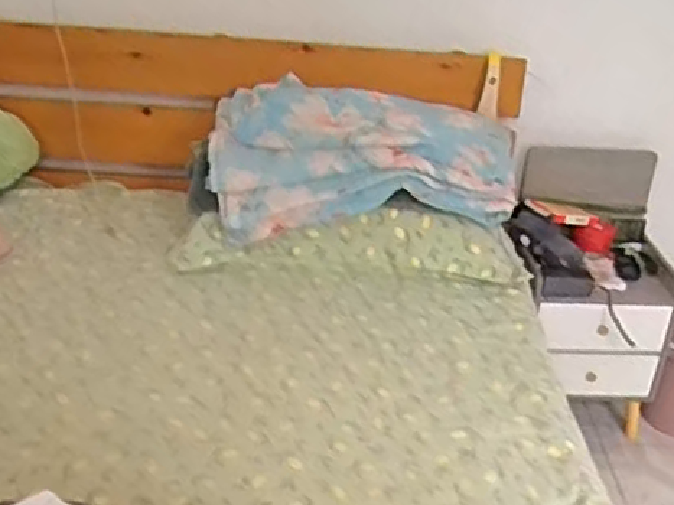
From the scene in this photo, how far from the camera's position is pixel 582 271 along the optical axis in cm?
205.1

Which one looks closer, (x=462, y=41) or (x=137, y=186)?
(x=137, y=186)

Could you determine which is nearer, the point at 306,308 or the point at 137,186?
the point at 306,308

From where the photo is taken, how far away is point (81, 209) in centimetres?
197.3

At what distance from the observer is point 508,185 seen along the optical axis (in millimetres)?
1685

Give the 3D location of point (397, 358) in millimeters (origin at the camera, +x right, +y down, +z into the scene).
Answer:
(110, 192, 1531)

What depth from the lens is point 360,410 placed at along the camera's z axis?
140.6 cm

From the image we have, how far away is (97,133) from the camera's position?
2087mm

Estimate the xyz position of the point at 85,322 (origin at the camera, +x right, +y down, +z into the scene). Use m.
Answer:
(-0.460, 0.128, 1.571)

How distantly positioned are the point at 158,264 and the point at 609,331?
1074 mm

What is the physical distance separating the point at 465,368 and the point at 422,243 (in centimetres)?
35.0

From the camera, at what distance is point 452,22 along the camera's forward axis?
255.4 centimetres

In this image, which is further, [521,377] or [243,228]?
[243,228]

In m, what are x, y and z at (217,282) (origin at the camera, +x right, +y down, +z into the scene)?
(-0.244, 0.060, 1.741)

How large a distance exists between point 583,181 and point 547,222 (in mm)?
170

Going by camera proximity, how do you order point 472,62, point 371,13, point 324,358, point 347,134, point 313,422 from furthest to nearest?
point 371,13
point 472,62
point 347,134
point 324,358
point 313,422

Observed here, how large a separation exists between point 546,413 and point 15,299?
0.997 m

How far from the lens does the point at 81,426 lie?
1.311 metres

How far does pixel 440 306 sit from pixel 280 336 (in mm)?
352

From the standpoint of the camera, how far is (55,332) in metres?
1.522

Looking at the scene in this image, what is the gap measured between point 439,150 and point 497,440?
680mm

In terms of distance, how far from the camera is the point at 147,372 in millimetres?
1422

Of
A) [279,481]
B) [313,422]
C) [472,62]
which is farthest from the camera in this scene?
[472,62]
